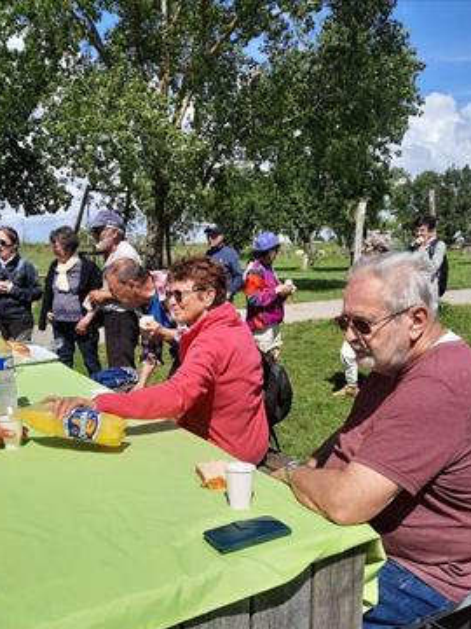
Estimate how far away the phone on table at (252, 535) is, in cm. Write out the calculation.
Opposite edges: (209, 545), (284, 523)
True size ≈ 19.4 cm
Apparent size = √((284 - 209)² + (545 - 523)²) = 78 px
Focal length ≈ 670 px
Depth = focal length × true size / apparent size = 670 × 19.4 / 78 = 166.6 cm
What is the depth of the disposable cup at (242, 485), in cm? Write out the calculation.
Opposite edges: (241, 461), (236, 510)
True size ≈ 13.4 cm
Apparent size = √((241 - 236)² + (510 - 461)²) = 49 px
Depth = focal length × true size / apparent size = 670 × 13.4 / 49 = 183.2 cm
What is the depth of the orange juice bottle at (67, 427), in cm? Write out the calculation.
Opposite edges: (17, 412), (126, 432)
True size ≈ 38.9 cm
Apparent size = √((126 - 17)² + (432 - 412)²) = 111 px
Depth = focal length × true size / apparent size = 670 × 38.9 / 111 = 234.8 cm
